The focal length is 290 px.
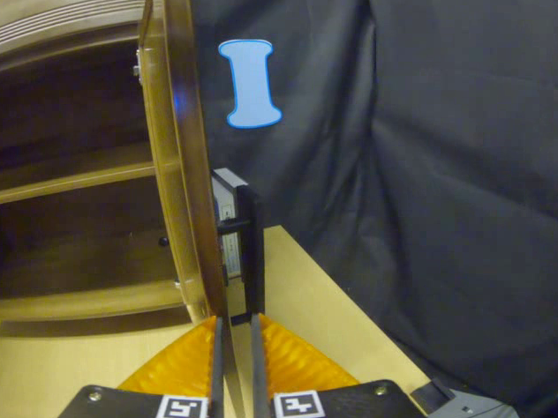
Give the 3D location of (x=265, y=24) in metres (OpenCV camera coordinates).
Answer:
(-0.013, -0.643, 0.700)

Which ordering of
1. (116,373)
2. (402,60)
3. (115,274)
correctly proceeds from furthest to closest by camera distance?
1. (402,60)
2. (115,274)
3. (116,373)

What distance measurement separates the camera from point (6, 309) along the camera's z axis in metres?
0.360

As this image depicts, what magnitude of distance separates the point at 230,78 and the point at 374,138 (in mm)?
548

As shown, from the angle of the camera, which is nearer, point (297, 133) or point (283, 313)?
point (283, 313)

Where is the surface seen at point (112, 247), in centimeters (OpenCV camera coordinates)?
(-43.3, 11.9, 64.5)

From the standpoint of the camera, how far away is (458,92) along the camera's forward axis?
62.4 centimetres

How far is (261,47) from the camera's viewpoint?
2.380 ft

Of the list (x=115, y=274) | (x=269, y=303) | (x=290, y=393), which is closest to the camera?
(x=290, y=393)

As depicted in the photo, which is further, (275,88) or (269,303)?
(275,88)

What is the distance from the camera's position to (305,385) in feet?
0.261

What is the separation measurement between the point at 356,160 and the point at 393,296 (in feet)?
2.090

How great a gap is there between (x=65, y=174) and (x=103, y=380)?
0.453 meters

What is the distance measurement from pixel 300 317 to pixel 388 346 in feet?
0.695

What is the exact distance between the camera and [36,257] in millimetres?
555

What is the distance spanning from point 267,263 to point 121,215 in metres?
0.445

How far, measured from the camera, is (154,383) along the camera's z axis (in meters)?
0.074

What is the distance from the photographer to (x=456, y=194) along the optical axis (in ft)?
2.389

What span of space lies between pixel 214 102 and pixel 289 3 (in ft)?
1.566

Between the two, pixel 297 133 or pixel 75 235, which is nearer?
pixel 75 235

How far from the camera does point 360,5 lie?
751 millimetres

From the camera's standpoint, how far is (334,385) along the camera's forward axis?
7.9cm

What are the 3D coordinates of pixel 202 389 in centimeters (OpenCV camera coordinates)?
(-2.2, 6.9, 7.5)
